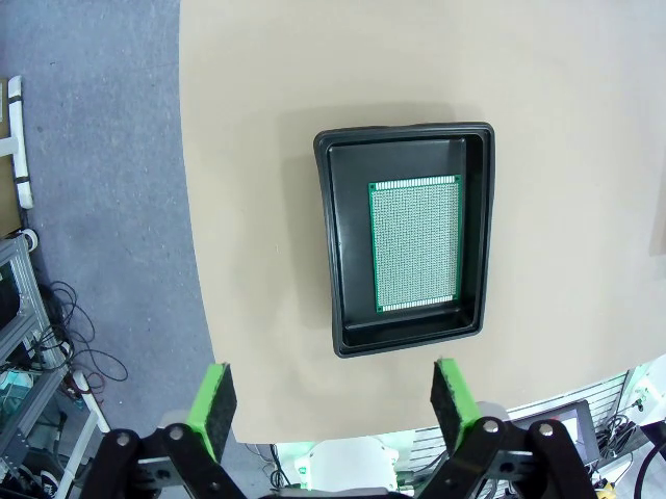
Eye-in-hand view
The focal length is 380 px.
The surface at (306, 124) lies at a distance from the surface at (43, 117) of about 1231 mm.
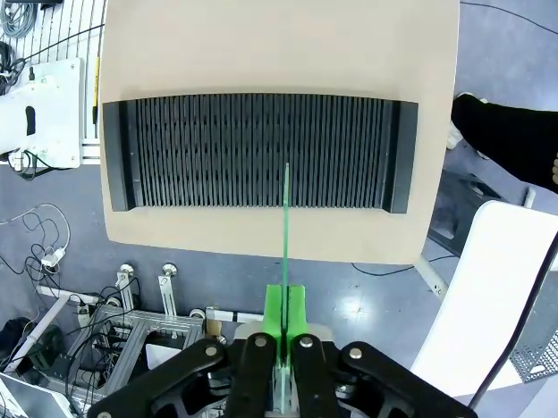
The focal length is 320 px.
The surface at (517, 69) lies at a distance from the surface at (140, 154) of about 1771 mm.
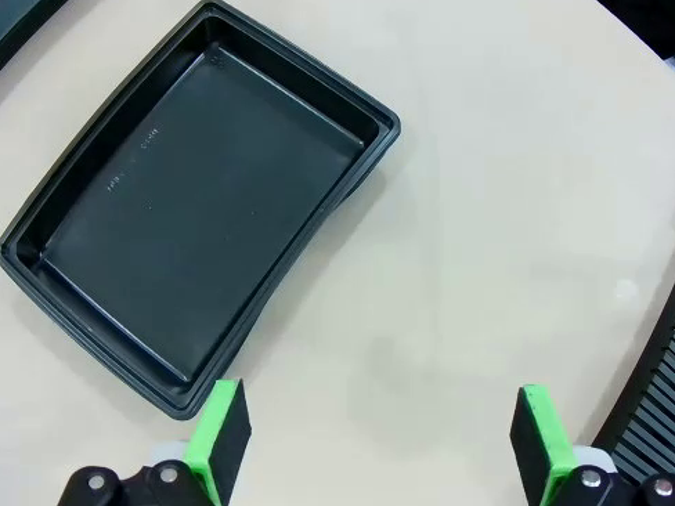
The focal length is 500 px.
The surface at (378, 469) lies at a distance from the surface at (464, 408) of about 58 mm.
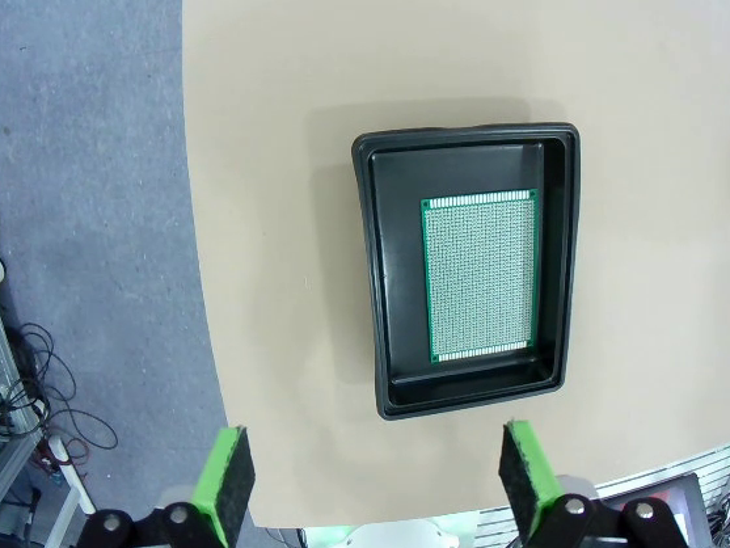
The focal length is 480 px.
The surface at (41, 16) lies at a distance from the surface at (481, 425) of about 1352 mm.
